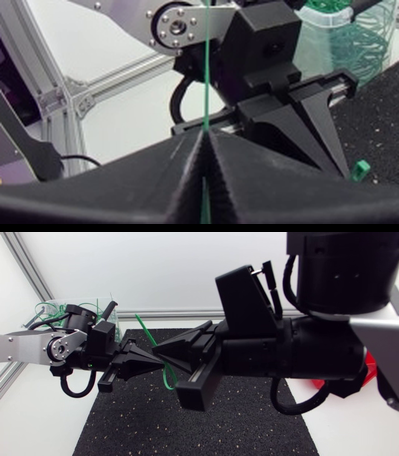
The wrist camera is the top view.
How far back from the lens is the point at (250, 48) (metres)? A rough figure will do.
I'd estimate 0.24 metres.
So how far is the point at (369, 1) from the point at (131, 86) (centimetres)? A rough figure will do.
Somewhere around 53 centimetres.
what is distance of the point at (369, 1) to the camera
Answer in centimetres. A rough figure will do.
It's about 41 centimetres away.
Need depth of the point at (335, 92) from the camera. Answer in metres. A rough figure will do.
About 0.28 metres from the camera.
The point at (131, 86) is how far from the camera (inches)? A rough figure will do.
Depth: 30 inches.
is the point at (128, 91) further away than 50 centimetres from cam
Yep.
